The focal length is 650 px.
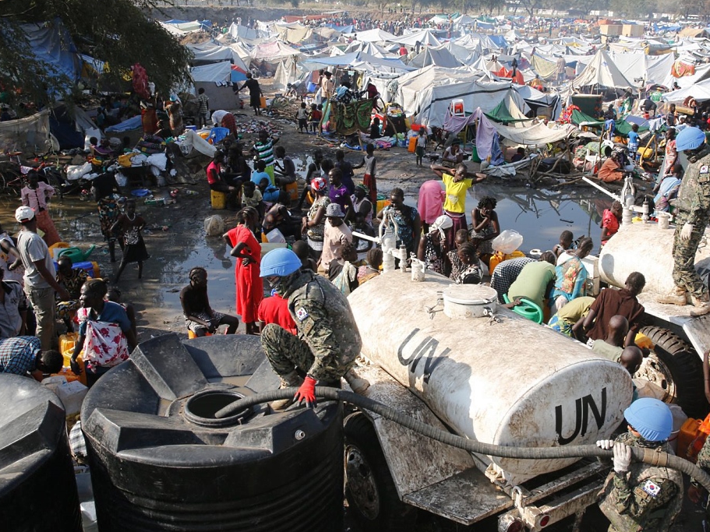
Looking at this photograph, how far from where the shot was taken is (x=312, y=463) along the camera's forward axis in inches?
151

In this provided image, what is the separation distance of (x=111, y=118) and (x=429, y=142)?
9485 millimetres

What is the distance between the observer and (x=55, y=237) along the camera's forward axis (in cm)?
990

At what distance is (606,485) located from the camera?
398 centimetres

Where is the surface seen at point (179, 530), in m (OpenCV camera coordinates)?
(-0.96, 1.45, 3.65)

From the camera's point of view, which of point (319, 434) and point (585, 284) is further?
point (585, 284)

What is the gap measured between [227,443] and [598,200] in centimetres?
1364

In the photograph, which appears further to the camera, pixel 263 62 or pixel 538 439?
pixel 263 62

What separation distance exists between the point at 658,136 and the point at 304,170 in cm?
1110

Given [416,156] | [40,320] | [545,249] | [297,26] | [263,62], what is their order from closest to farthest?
1. [40,320]
2. [545,249]
3. [416,156]
4. [263,62]
5. [297,26]

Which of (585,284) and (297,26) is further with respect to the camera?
(297,26)

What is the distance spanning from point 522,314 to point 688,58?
118ft

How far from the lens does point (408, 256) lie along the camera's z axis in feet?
27.3

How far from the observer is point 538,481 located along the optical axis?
448 centimetres

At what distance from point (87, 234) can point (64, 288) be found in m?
4.84

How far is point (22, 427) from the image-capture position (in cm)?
368

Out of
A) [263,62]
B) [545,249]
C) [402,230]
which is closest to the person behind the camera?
[402,230]

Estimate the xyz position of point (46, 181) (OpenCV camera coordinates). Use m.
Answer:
(-6.20, -1.71, 13.63)

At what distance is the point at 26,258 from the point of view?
6864 millimetres

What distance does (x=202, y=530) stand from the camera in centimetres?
362

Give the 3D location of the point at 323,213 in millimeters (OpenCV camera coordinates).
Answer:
(-446, -739, 9299)

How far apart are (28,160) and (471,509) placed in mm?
14170

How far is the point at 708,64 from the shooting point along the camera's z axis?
3291 cm
